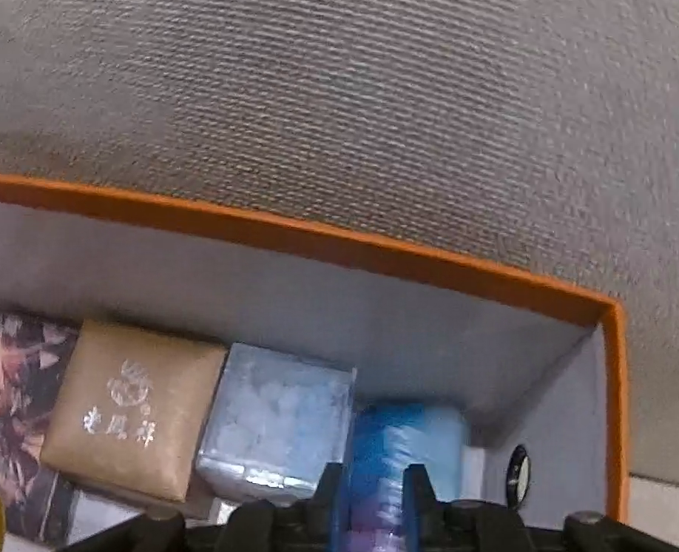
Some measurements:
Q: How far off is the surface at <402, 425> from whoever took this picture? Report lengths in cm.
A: approx. 18.7 cm
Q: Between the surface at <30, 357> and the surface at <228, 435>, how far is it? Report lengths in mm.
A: approx. 96 mm
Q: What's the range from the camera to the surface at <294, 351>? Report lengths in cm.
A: approx. 17.8 cm
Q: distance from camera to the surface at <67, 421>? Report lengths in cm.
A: approx. 16.6 cm
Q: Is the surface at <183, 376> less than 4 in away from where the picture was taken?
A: no
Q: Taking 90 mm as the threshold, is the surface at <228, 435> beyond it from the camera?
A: yes
